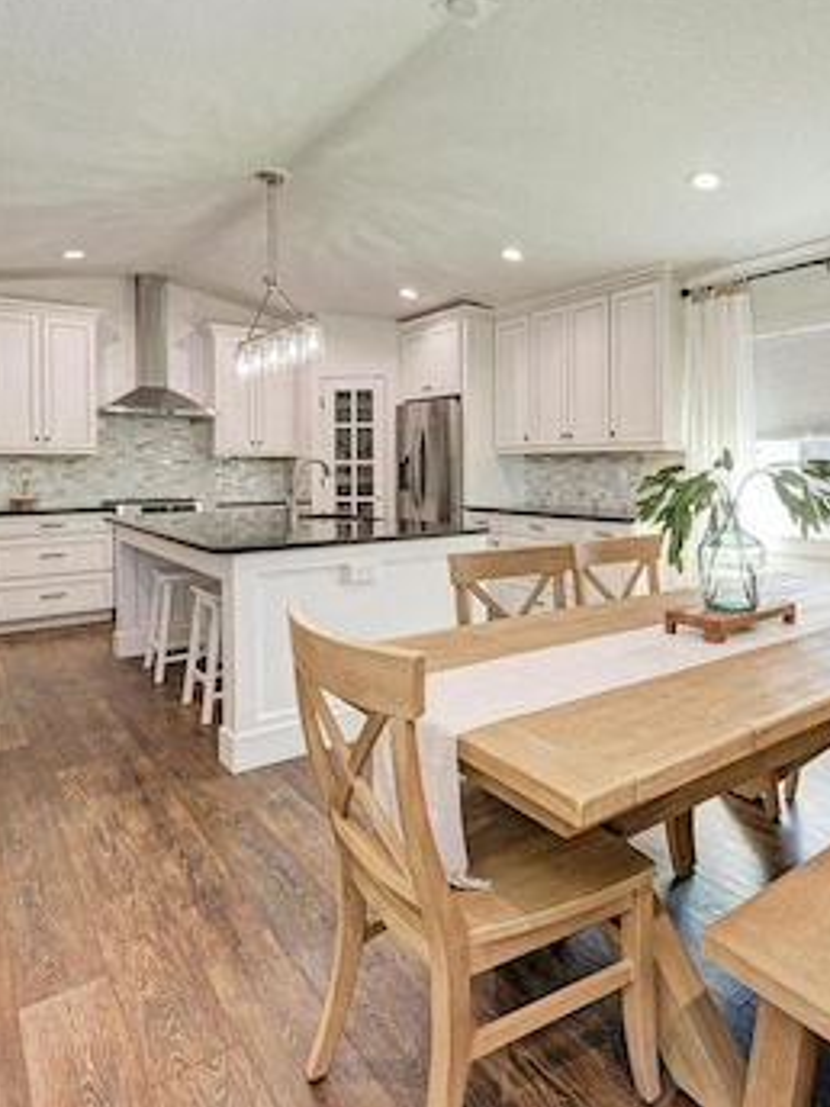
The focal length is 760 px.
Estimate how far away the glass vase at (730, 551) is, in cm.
213.7
